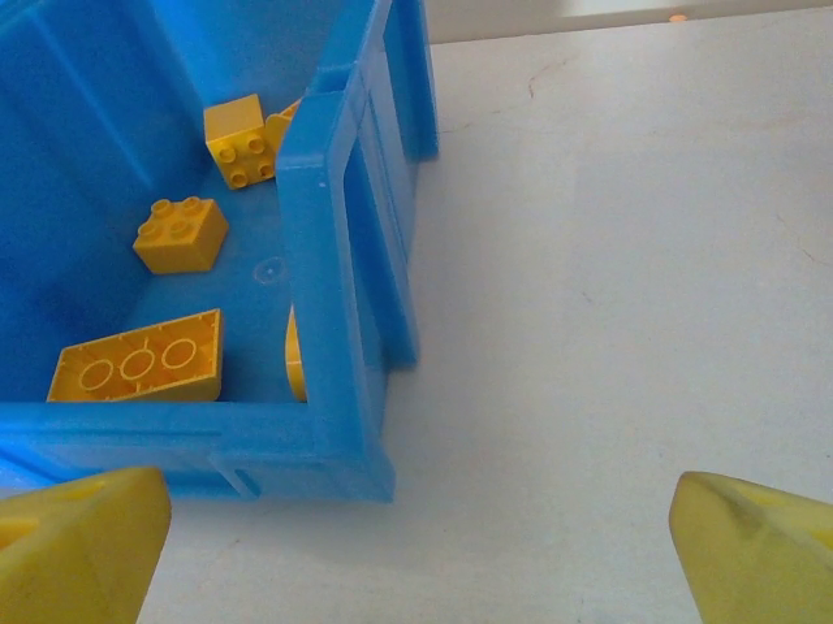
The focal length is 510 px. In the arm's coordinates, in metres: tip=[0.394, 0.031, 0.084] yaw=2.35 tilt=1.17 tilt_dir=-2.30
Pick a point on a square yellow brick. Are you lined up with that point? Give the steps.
Square yellow brick: pixel (241, 150)
Going straight down, the gripper lands at: (456, 585)
Offset right in the image ≈ -0.102 m
Offset up in the image ≈ 0.207 m
Image right, in the arm's axes = (cos(yaw), sin(yaw)) = (cos(2.35), sin(2.35)) = (-0.703, 0.711)
Image up, in the arm's axes = (-sin(yaw), cos(yaw)) = (-0.711, -0.703)
Move = offset right * image right + offset up * image up = -0.102 * (-0.703, 0.711) + 0.207 * (-0.711, -0.703) = (-0.075, -0.218) m
Target = tip + move = (0.394, 0.031) + (-0.075, -0.218) = (0.319, -0.187) m
Distance to move = sqrt((-0.075)^2 + (-0.218)^2) = 0.231 m
Lined up (within 0.02 m)? 0.231 >= 0.02, so no
